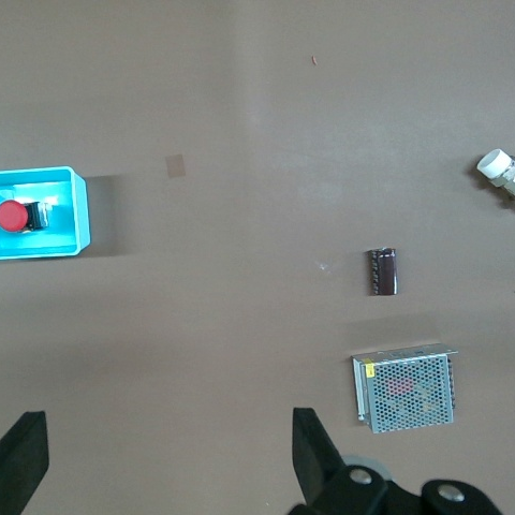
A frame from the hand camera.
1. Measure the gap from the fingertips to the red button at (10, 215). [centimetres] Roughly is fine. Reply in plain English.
The gap between the jaw tips and the red button at (10, 215) is about 42 centimetres.
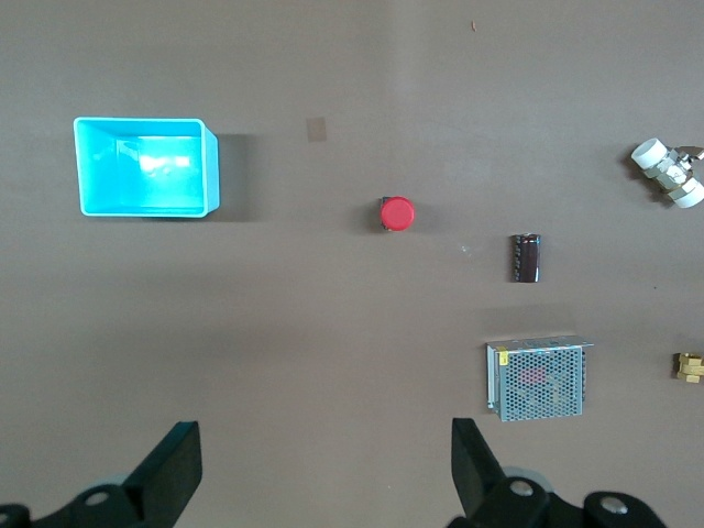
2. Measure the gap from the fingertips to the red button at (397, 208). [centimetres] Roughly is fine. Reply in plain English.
The gap between the jaw tips and the red button at (397, 208) is about 35 centimetres.
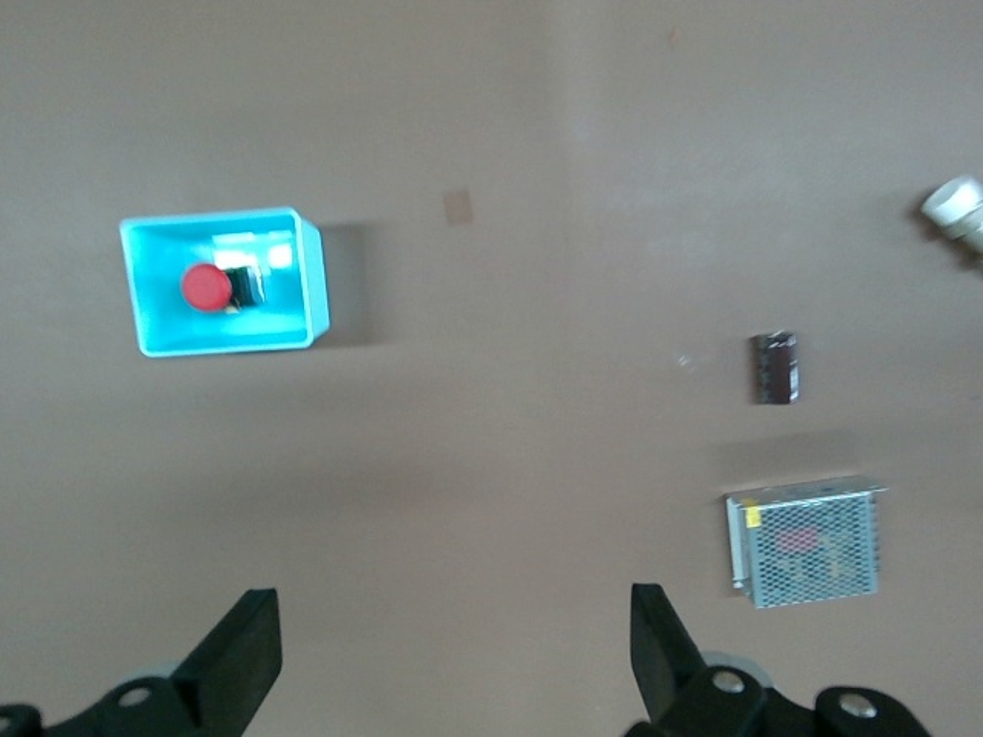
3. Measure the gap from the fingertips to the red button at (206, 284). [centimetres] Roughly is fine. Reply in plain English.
The gap between the jaw tips and the red button at (206, 284) is about 40 centimetres.
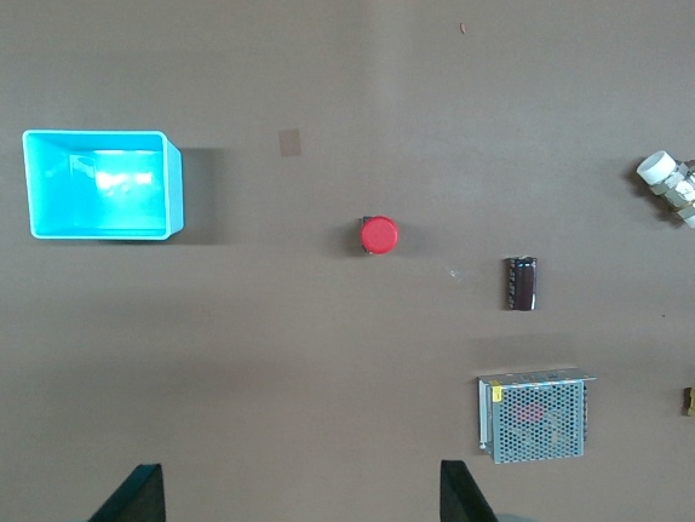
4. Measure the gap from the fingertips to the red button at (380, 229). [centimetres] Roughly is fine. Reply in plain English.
The gap between the jaw tips and the red button at (380, 229) is about 35 centimetres.
